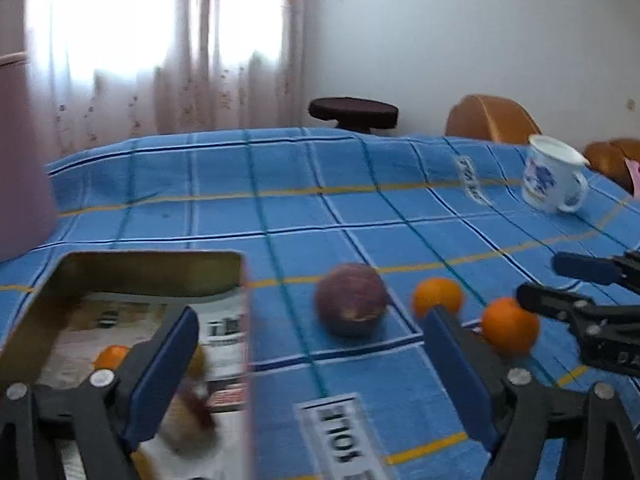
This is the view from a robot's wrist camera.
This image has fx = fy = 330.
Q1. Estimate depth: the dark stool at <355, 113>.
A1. About 198.9 cm.

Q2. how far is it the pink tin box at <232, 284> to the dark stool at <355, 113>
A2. They're about 192.6 cm apart.

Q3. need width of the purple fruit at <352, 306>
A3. Looks like 4.9 cm.

